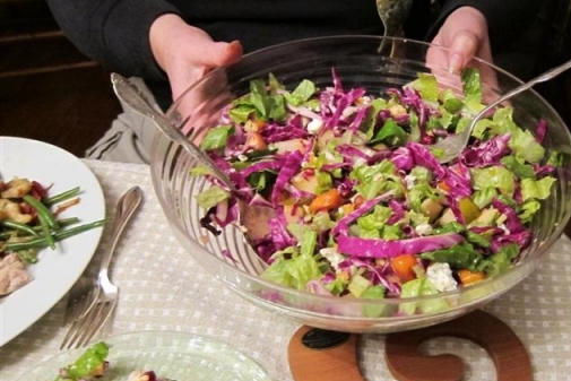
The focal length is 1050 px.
How long does the chopped salad located at 379,184 measure from end to end?
(A) 39.8 cm (B) 28.3 cm (C) 20.1 cm (D) 55.9 cm
Answer: B
Report the depth value at the wooden trivet located at 420,374.
(A) 79.8 cm (B) 40.4 cm (C) 157.7 cm (D) 311.5 cm
Answer: A
